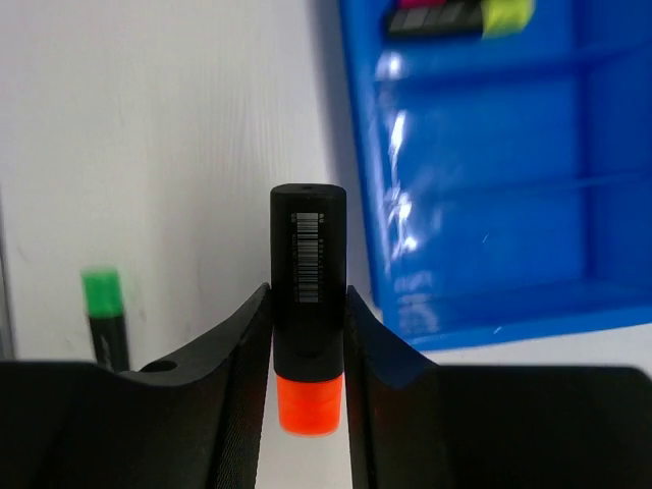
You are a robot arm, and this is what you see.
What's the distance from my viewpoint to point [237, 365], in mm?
84 mm
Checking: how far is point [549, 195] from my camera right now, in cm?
31.7 cm
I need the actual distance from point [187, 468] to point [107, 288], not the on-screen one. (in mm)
293 mm
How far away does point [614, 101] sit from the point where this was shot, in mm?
278 mm
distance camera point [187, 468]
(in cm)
6.2 cm
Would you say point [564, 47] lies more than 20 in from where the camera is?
no
